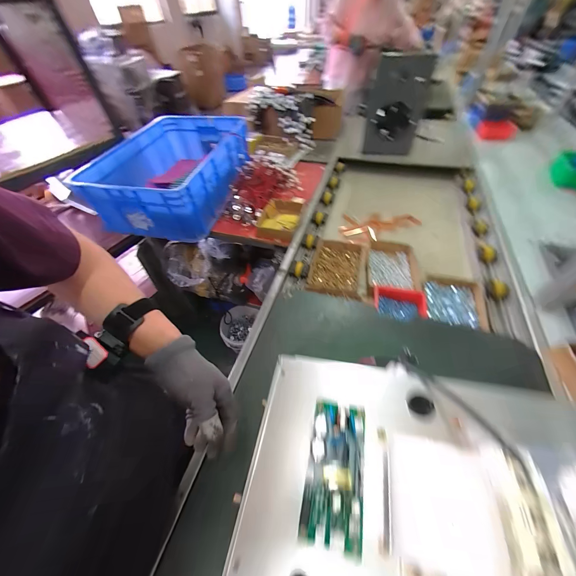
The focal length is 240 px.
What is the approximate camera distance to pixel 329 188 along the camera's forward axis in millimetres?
1101

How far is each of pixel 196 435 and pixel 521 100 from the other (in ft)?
6.341

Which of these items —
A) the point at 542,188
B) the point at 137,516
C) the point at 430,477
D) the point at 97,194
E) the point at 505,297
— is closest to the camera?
the point at 430,477

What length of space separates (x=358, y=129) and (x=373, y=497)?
158.4 cm

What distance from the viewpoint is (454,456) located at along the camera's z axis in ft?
0.650

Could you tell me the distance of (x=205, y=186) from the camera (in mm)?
804

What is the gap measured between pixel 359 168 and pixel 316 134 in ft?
1.303

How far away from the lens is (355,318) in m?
0.598

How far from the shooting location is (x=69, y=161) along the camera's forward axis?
0.883 meters

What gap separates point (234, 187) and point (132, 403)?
2.997 feet

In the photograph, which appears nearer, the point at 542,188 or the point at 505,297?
the point at 505,297

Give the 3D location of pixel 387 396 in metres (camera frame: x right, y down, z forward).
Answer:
(0.122, 0.134, 0.299)

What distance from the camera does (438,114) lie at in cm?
153.4

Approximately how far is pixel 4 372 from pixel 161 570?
0.441m

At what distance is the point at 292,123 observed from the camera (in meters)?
1.201

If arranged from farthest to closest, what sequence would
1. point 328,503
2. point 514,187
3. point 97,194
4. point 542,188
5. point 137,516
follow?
point 514,187, point 542,188, point 97,194, point 137,516, point 328,503

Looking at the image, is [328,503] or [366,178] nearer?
[328,503]

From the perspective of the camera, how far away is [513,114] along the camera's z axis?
1.264 metres

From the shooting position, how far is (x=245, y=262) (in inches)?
52.21

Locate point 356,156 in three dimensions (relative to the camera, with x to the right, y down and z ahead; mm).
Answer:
(347, -674, 1234)

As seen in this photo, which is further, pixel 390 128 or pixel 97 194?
pixel 390 128

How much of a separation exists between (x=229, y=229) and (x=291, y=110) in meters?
0.763

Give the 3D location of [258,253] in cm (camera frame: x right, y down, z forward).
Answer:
(-15.5, -18.4, 128.4)
